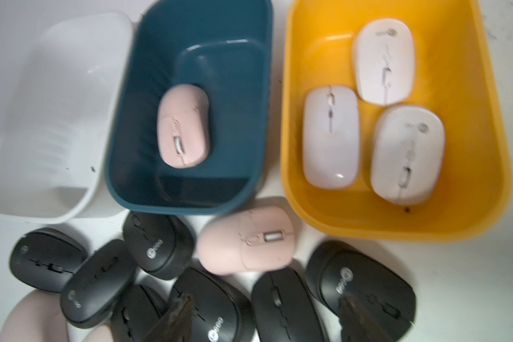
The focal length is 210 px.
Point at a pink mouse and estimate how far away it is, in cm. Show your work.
Position in the image: (183, 117)
Edge pixels: (183, 84), (183, 168)
Span in pixels = 168 − 84 = 84 px
Physical span ≈ 10.1 cm
Depth = focal length × physical span ÷ span in pixels = 210 × 10.1 ÷ 84 = 25.2 cm
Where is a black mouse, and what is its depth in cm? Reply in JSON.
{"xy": [46, 257], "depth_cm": 25.0}
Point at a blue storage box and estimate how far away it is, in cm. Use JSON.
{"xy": [203, 41], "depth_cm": 29.6}
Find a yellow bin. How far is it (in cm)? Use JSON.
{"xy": [454, 86], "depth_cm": 19.8}
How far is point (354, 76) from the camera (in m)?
0.250
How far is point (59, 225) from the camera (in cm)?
28.7
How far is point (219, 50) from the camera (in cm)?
29.6
